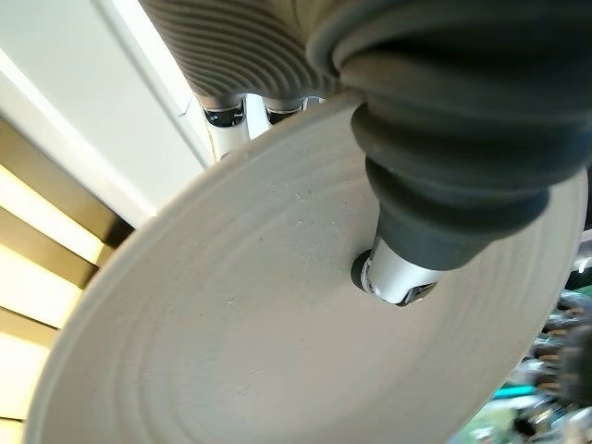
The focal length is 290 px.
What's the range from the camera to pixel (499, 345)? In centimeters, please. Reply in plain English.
Its depth is about 17.3 cm.
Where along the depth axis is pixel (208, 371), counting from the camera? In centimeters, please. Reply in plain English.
11.7 cm from the camera.
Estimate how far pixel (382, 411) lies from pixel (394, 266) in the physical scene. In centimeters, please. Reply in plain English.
It comes to 13.6 cm.
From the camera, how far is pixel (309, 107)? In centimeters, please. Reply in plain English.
Depth: 6.7 cm.
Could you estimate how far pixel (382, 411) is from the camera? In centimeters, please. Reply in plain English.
Roughly 18.0 cm.
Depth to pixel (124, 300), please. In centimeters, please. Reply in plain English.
Approximately 7.4 cm.
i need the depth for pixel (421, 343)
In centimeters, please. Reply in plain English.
About 17.1 cm.
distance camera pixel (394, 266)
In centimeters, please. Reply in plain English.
Close to 8.9 cm.
